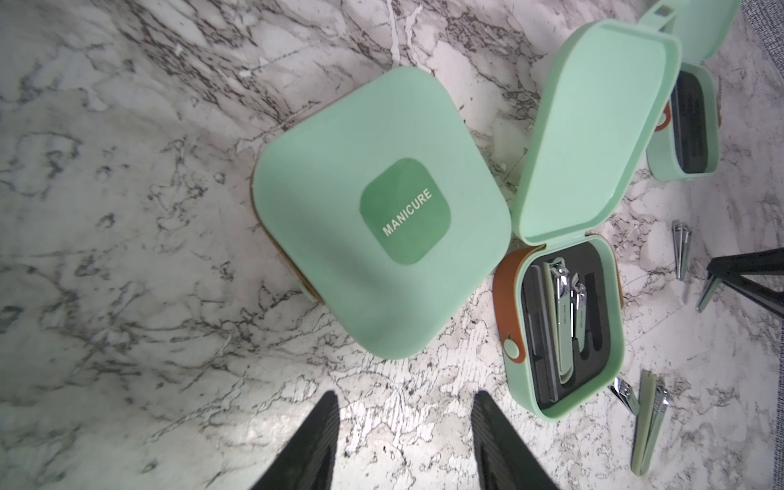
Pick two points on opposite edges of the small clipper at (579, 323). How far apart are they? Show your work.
Actual span ≈ 5.1 cm
Opposite edges: (579, 276), (579, 351)
Apparent span = 351 - 276 = 75 px
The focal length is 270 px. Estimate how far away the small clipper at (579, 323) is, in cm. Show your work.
Distance from the camera = focal length · actual span / apparent span = 270 · 5.1 / 75 = 18.4 cm
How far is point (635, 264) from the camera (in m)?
0.251
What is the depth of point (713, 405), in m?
0.318
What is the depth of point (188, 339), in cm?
11.2
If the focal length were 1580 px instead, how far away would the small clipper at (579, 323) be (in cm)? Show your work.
Distance from the camera = focal length · actual span / apparent span = 1580 · 5.1 / 75 = 107.4 cm
